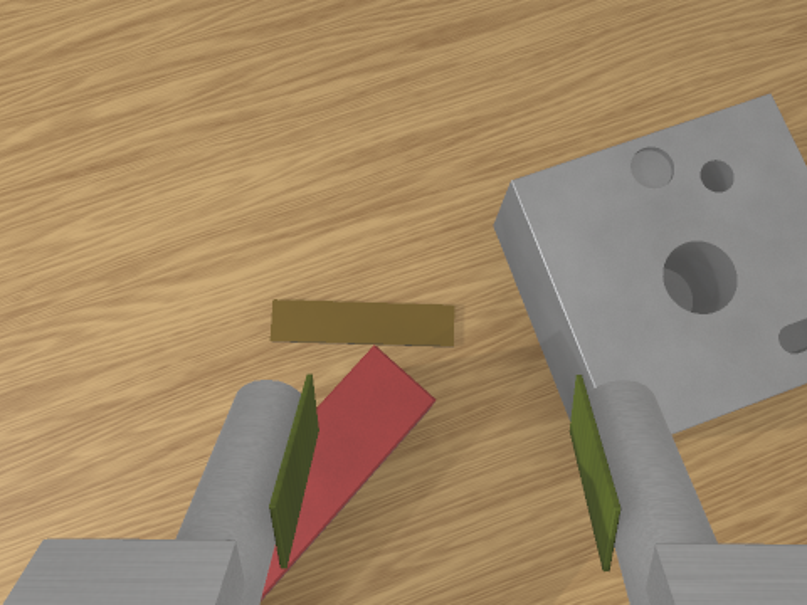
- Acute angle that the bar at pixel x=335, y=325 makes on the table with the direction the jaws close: 1°
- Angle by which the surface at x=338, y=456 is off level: 0°
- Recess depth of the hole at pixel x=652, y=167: 4 mm
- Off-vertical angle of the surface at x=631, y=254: 90°
